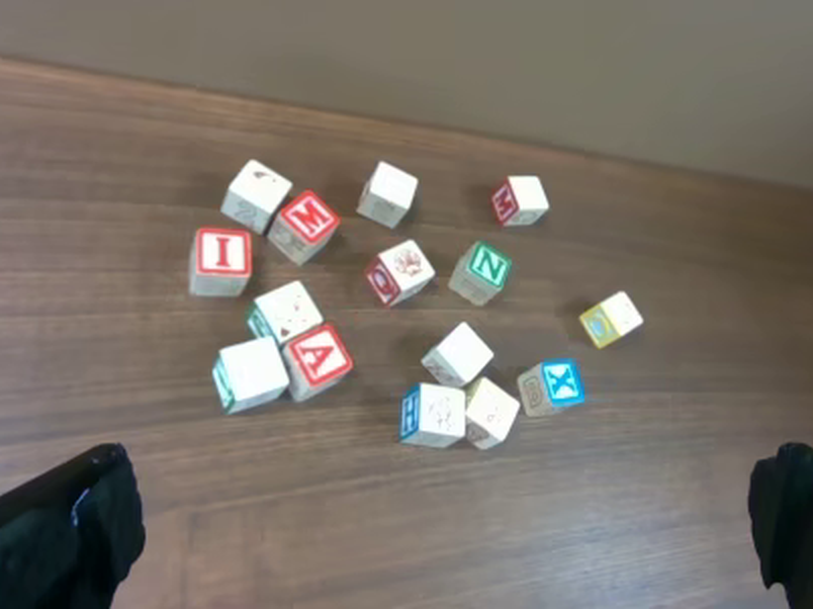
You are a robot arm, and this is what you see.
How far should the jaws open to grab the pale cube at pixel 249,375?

3.5cm

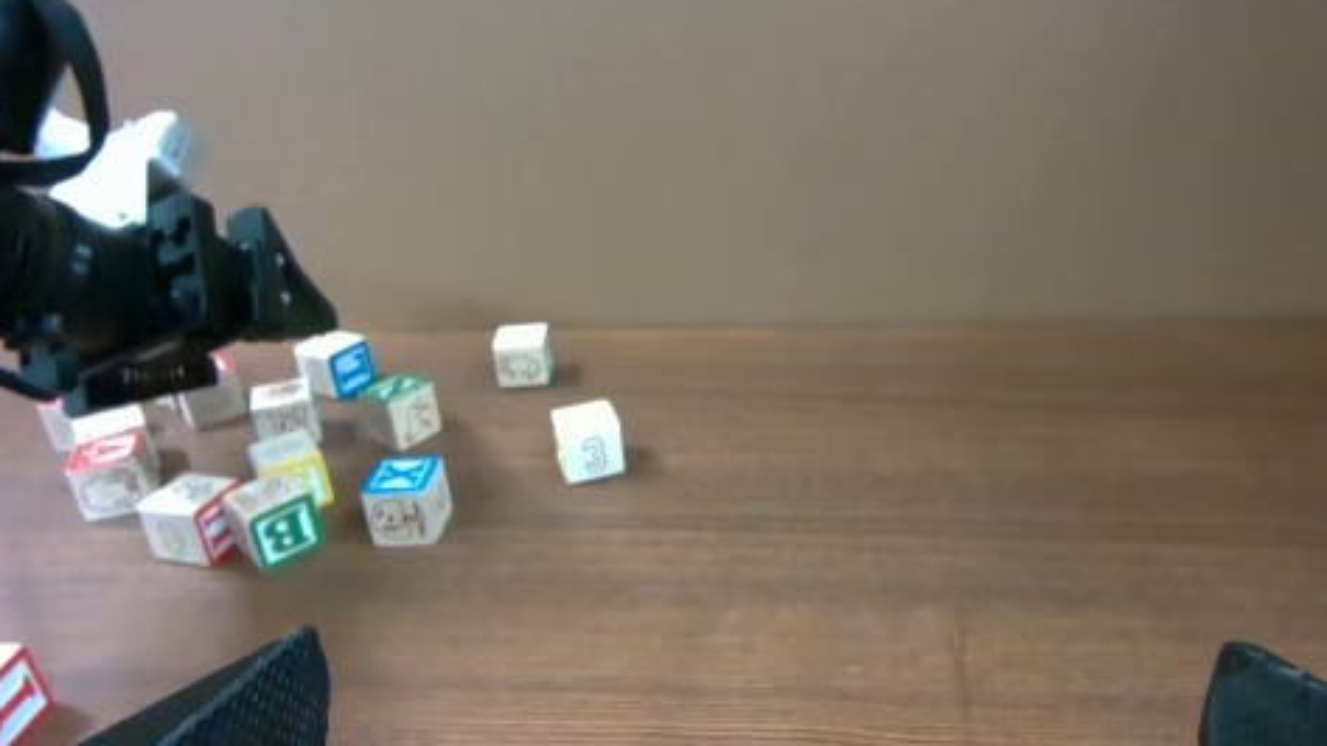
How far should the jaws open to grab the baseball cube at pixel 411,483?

3.8cm

